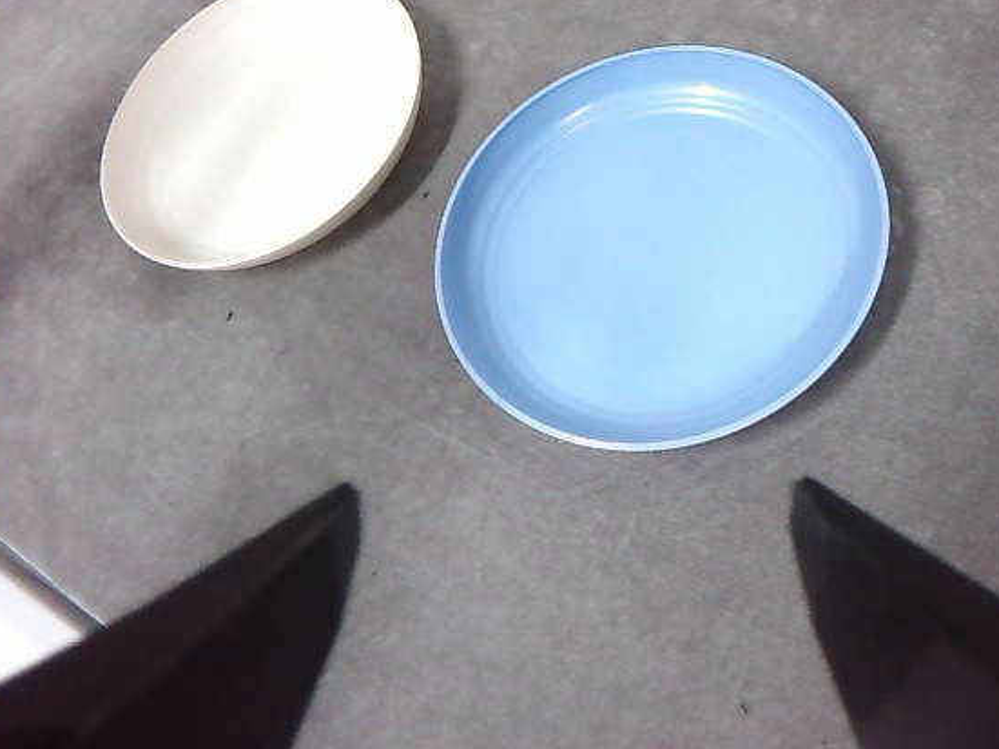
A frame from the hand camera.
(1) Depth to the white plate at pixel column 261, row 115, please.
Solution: 482 mm.
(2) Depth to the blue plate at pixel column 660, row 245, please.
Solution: 377 mm.
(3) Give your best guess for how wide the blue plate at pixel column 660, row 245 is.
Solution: 199 mm.
